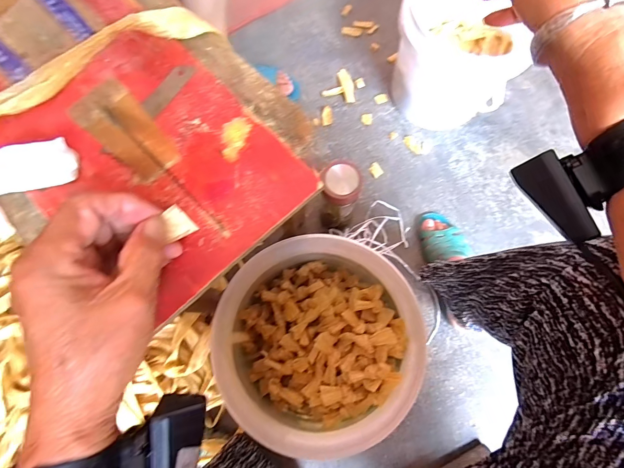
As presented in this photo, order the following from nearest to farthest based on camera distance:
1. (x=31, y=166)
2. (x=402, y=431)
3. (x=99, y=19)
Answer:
1. (x=31, y=166)
2. (x=99, y=19)
3. (x=402, y=431)

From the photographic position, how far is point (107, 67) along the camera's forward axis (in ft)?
0.922

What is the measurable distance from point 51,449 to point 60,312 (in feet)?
0.206

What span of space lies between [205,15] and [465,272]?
0.646 metres

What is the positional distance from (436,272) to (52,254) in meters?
0.513

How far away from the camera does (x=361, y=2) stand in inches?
33.15

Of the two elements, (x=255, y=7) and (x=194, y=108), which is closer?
(x=194, y=108)

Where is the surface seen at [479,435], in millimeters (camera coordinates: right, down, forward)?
(303, 362, 601)

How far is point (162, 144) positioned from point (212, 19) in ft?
1.763

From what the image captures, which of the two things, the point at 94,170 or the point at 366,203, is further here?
the point at 366,203

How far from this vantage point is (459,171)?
73.8cm

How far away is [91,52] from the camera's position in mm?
270

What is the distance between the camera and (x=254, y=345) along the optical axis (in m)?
0.528

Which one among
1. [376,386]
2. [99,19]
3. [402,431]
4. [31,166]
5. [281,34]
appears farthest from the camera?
[281,34]

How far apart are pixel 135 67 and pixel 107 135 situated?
12.0cm

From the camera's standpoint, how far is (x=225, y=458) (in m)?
0.436

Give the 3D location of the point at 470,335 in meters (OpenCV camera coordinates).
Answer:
(0.309, 0.197, 0.648)

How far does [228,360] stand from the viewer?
17.52 inches

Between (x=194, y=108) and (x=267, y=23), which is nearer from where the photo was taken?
(x=194, y=108)

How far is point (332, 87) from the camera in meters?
0.792

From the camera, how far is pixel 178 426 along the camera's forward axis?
0.628 ft

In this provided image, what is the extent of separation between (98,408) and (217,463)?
1.051 ft

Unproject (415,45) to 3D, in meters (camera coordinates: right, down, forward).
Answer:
(0.214, -0.391, 0.691)
